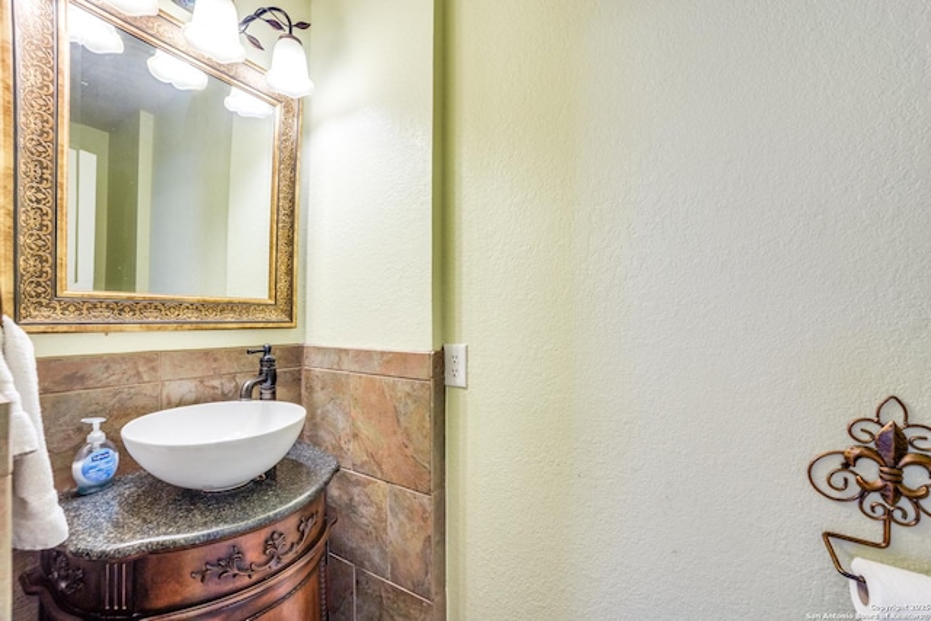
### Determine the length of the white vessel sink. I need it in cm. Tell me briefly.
39.1 centimetres end to end.

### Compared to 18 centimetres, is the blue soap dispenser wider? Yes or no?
no

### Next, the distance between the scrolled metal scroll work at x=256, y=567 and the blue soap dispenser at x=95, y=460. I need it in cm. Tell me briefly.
46.3 centimetres or so.

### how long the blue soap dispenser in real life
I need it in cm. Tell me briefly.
Maybe 17.5 centimetres.

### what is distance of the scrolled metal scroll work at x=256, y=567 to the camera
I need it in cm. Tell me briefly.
Close to 97.9 centimetres.

